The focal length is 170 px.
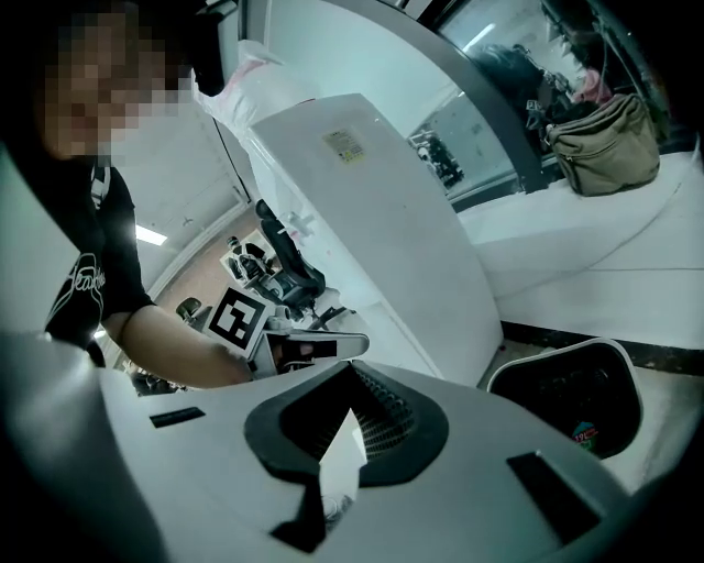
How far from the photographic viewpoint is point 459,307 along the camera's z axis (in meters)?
0.336

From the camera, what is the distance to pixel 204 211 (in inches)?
100.99

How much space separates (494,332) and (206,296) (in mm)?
4385

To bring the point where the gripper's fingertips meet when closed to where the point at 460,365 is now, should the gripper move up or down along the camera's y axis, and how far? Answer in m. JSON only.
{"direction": "down", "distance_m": 0.170}

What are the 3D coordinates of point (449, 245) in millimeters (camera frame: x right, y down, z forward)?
(210, -69, 324)

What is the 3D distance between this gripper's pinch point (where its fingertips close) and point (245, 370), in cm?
12.3

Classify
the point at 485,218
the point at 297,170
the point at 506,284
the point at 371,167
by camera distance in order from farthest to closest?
the point at 485,218 > the point at 506,284 > the point at 371,167 > the point at 297,170

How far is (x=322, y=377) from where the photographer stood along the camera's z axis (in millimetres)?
85

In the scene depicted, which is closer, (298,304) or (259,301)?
(259,301)

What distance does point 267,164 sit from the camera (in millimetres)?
229

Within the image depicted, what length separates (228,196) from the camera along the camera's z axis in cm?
285.8

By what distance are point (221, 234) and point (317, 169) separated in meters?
4.090

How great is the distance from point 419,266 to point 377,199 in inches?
5.58

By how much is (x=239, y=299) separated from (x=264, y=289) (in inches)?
43.67

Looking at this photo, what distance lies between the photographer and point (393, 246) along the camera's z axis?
10.82 inches

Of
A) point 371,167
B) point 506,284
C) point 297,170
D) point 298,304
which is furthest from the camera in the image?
point 298,304

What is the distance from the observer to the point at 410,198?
289 mm

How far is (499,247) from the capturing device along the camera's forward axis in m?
0.310

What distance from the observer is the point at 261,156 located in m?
0.225

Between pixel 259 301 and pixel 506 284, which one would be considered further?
pixel 506 284

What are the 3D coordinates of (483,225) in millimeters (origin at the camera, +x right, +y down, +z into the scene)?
(376, -148, 389)

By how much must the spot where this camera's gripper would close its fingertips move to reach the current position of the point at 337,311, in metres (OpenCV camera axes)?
(-0.128, 0.269, 1.444)

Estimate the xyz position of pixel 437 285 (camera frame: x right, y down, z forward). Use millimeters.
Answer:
(171, 15, 310)

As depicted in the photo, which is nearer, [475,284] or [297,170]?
[297,170]

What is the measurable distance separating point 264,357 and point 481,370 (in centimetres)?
57.5

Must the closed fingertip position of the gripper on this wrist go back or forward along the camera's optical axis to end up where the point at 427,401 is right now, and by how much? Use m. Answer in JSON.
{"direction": "back", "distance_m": 0.048}

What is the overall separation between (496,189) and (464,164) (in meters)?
0.509
